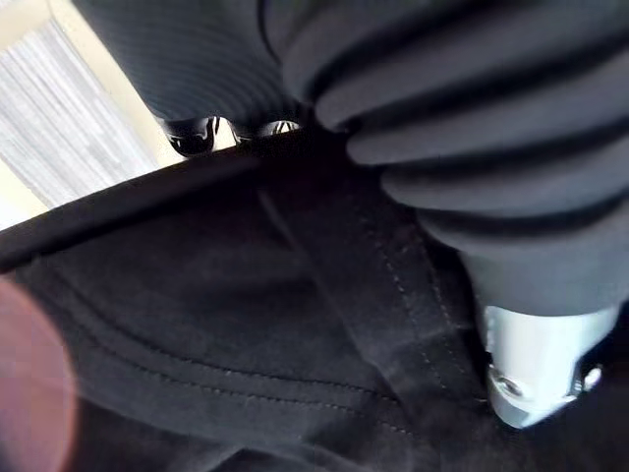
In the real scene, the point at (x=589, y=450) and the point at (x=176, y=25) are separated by 8 inches, point to point.
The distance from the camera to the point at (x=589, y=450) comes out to 4 inches.
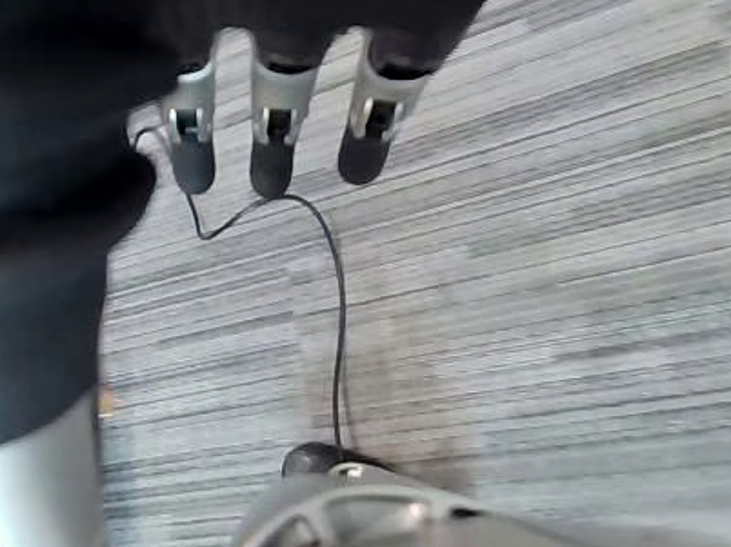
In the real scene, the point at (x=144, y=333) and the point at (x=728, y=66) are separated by 28 inches, point to point.
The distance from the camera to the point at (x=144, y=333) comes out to 28 inches.
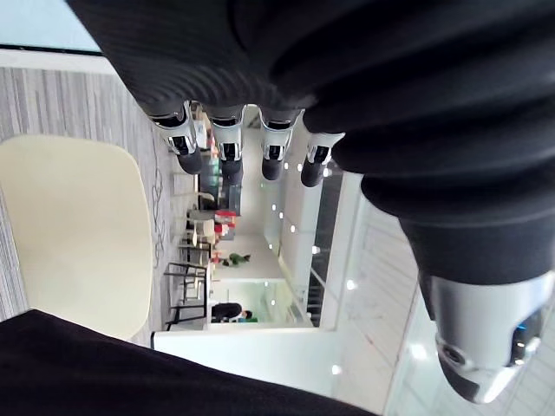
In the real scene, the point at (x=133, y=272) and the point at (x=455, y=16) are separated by 21 inches, point to point.
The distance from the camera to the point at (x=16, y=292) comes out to 41 inches.
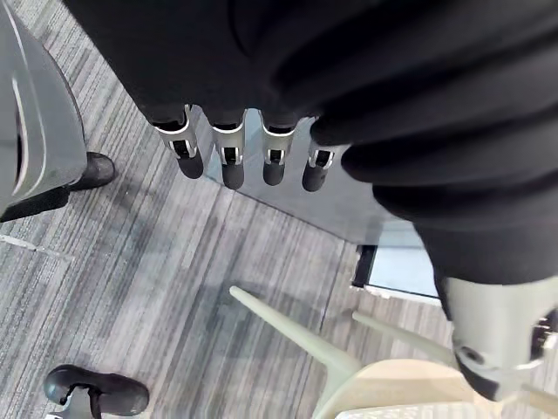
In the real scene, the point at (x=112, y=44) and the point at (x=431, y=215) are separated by 4 inches, point to point.
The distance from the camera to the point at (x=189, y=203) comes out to 23 inches.
